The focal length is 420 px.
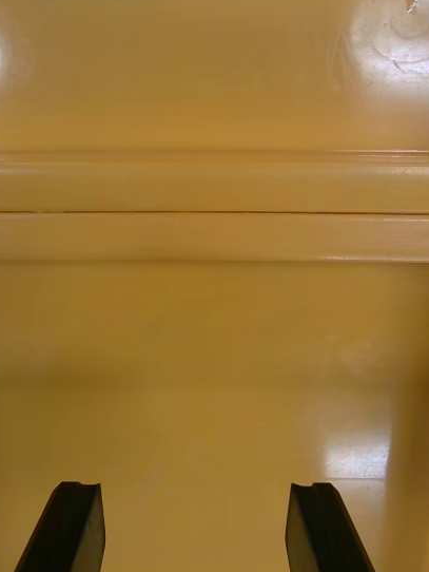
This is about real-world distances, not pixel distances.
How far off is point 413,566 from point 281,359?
0.168 m

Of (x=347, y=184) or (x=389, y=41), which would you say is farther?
(x=389, y=41)

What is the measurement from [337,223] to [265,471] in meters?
0.160

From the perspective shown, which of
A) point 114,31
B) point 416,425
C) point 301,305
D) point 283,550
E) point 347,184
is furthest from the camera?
point 283,550

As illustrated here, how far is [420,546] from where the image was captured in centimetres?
25.4

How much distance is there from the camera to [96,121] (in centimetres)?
18.3

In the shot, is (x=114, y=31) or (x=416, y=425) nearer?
(x=114, y=31)

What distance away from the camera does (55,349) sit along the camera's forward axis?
8.29 inches

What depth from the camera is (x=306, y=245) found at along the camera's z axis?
0.453ft

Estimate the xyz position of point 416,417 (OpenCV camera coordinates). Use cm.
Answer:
(11.1, 7.2, 22.9)

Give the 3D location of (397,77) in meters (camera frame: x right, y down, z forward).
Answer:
(0.079, -0.090, 0.183)

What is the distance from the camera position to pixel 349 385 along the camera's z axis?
222 millimetres

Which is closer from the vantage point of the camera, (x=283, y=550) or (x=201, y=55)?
(x=201, y=55)

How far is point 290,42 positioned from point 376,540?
0.276 metres

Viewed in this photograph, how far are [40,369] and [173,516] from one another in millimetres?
118

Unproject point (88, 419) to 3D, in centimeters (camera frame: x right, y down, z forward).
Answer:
(-6.9, 7.3, 22.2)

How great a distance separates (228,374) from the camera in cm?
21.8

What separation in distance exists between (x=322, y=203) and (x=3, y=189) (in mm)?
100

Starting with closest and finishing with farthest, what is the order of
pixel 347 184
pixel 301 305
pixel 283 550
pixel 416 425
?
pixel 347 184
pixel 301 305
pixel 416 425
pixel 283 550

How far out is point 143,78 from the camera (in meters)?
0.179

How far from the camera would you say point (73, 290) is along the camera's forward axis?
203 mm

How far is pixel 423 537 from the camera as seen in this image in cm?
25.2

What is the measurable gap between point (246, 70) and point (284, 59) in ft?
0.054
